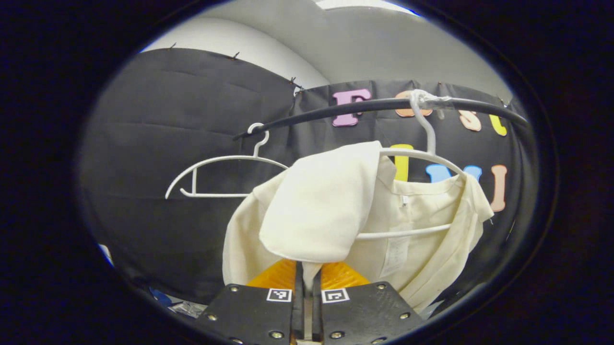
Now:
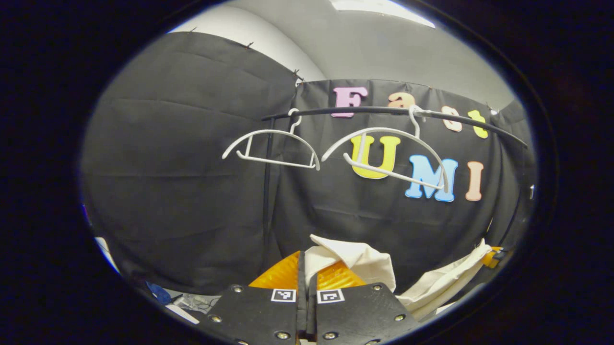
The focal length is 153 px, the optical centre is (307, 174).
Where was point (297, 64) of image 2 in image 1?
[295, 71]
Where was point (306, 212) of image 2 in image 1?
hidden
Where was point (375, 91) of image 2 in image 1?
[379, 92]
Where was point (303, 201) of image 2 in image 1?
hidden
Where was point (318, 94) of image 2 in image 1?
[317, 102]
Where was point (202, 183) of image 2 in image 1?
[192, 206]
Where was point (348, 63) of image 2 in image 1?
[352, 68]
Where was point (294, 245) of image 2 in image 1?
hidden
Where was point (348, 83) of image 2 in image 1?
[348, 86]
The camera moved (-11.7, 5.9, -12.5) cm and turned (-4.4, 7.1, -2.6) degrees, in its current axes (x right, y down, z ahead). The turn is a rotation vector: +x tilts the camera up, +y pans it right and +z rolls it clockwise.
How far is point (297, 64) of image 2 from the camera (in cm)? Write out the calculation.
In image 1: (295, 71)
Lens distortion: too large to triangulate
Depth: about 165.5 cm
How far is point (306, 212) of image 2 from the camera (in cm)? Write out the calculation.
In image 1: hidden, so can't triangulate
Depth: about 104.0 cm
